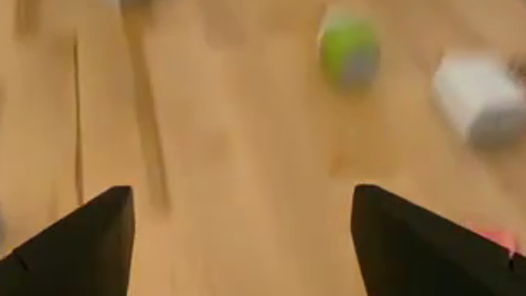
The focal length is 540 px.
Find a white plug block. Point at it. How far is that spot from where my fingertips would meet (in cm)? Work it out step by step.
Where the fingertips would meet: pixel (248, 205), depth ≈ 11.0 cm
White plug block: pixel (485, 99), depth ≈ 30.1 cm
Forward = object depth − fingertip depth = 30.1 − 11.0 = 19.1 cm
Right of the fingertips ≈ 15.0 cm
Down from the fingertips ≈ -2.5 cm
Straight-line distance = √(forward² + right² + down²) = √(19.1² + 15.0² + (-2.5)²) = 24.4 cm
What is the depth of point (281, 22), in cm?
39.5
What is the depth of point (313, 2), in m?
0.417
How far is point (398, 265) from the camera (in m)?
0.087
